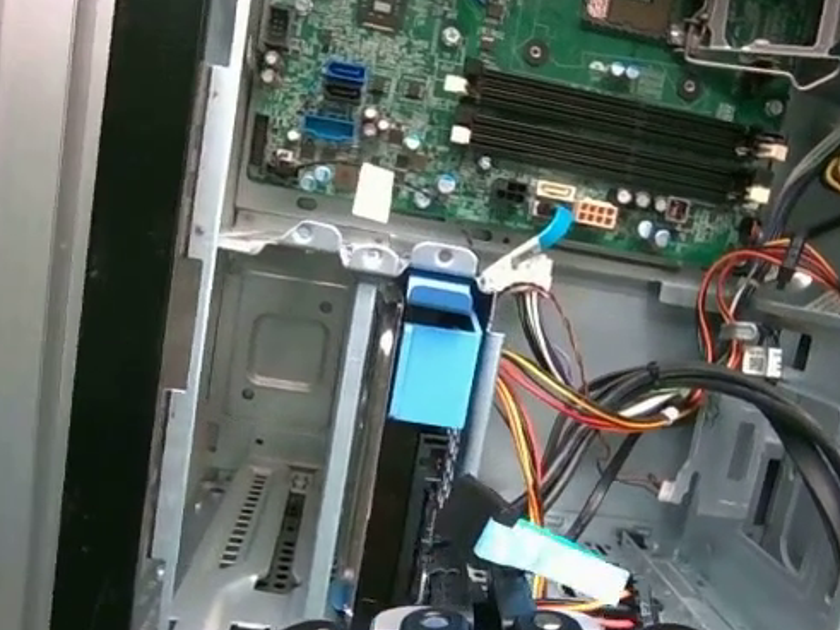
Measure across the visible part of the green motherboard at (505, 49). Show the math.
Real size ≈ 24.5 cm
Edges: (267, 13), (787, 93)
Apparent size = √((787 - 267)² + (93 - 13)²) = 526 px
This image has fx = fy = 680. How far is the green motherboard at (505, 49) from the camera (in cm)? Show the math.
Depth = focal length × real size / apparent size = 680 × 24.5 / 526 = 31.7 cm
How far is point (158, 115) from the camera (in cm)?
14.9
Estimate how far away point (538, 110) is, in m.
0.307
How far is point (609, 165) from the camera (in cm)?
31.4
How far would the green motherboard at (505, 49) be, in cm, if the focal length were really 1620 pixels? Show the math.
Depth = focal length × real size / apparent size = 1620 × 24.5 / 526 = 75.5 cm
